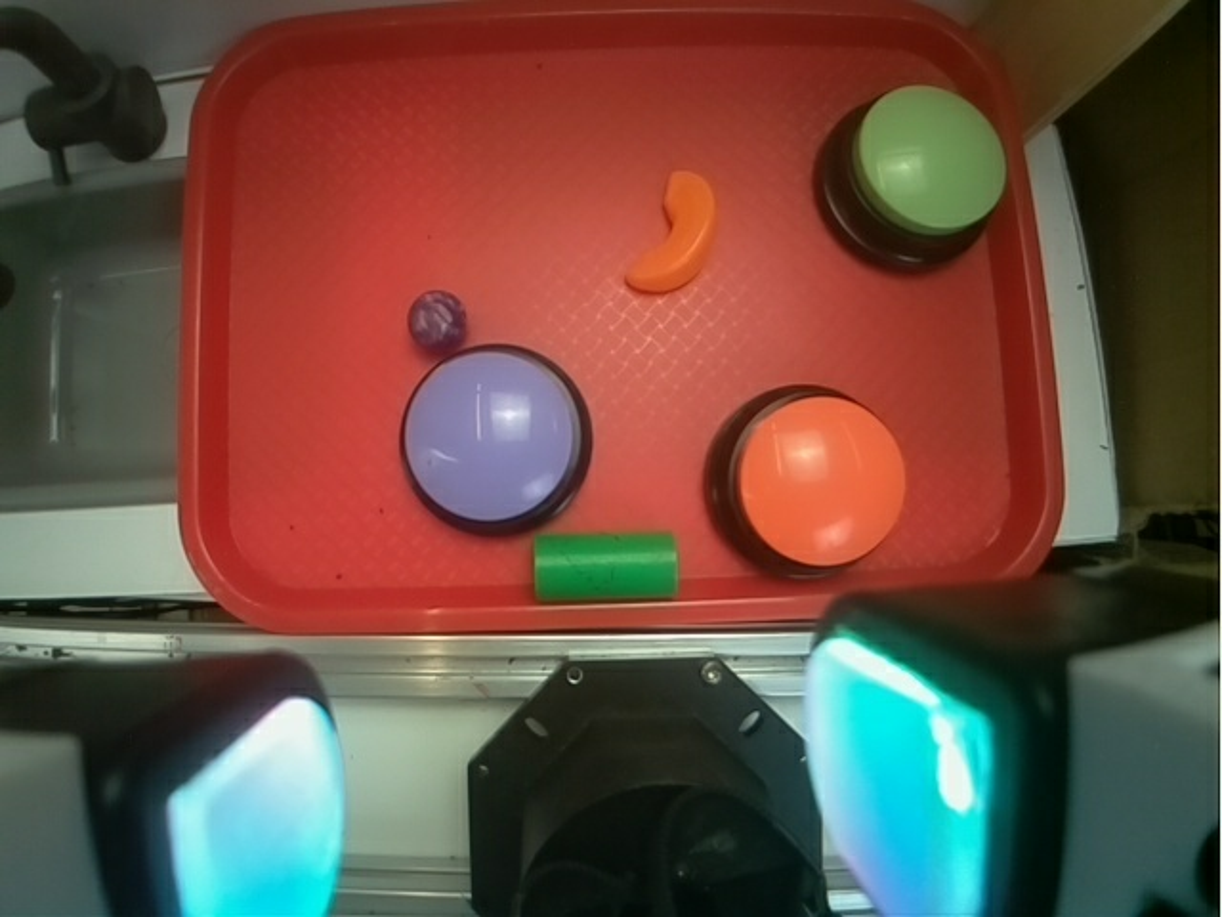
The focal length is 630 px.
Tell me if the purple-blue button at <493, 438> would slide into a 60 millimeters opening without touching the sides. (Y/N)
N
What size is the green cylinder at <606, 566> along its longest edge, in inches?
Maybe 2.5 inches.
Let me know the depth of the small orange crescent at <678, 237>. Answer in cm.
Approximately 29.3 centimeters.
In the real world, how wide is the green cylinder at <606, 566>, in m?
Around 0.029 meters, I'd say.
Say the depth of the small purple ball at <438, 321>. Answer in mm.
Around 283 millimeters.
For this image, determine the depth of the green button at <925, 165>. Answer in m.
Around 0.275 meters.
